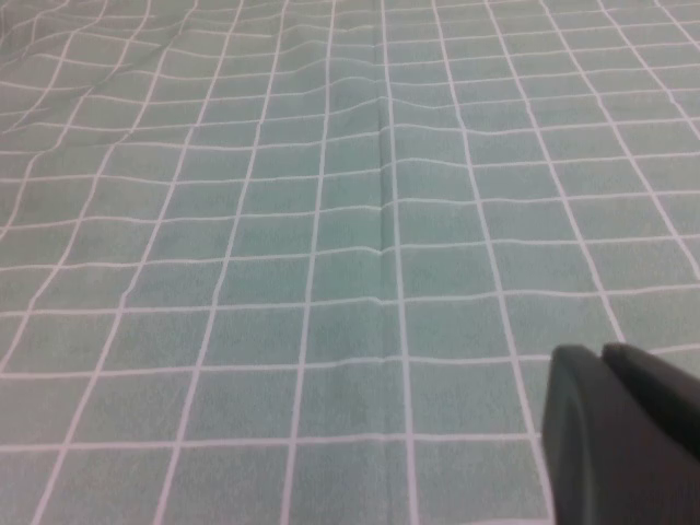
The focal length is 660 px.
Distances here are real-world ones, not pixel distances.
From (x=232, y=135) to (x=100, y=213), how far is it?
0.12 metres

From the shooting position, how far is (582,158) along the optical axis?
16.40 inches

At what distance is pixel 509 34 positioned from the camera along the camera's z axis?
1.874ft

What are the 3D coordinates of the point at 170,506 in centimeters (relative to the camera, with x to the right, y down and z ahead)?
(-6.6, 9.2, 25.7)

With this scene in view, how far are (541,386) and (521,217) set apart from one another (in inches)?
4.81

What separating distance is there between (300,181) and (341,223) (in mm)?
56

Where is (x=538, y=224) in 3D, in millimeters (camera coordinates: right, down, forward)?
(110, -25, 369)

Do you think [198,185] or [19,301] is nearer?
[19,301]

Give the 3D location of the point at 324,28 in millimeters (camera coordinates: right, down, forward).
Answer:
(-16, -224, 617)

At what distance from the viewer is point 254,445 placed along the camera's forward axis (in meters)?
0.27

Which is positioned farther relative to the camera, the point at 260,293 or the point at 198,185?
the point at 198,185

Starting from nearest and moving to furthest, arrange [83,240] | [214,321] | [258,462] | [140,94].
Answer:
[258,462]
[214,321]
[83,240]
[140,94]

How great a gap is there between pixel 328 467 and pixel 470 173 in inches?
8.71

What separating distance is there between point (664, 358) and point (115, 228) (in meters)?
0.30

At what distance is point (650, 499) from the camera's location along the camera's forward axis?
2.79 inches

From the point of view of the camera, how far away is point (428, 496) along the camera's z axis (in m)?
0.25

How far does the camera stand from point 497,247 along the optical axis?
0.36 m

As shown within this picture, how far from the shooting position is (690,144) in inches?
16.50

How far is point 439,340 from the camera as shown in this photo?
30.8 cm

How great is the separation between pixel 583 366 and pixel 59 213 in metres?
0.38

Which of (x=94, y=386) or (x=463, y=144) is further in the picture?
(x=463, y=144)

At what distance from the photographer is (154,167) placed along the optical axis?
44.9cm

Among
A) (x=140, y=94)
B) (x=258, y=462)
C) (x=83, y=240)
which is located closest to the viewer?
(x=258, y=462)
